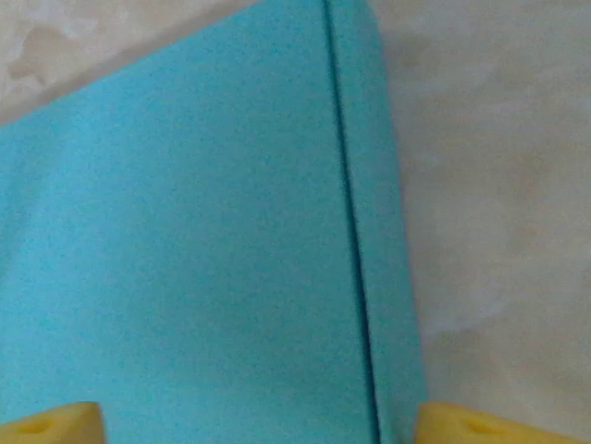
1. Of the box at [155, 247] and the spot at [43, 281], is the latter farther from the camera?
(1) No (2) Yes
(2)
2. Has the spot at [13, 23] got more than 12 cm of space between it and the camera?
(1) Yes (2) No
(1)
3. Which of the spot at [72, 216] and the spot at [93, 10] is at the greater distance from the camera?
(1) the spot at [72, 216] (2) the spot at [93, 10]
(2)
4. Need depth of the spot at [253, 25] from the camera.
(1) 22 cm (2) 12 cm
(2)
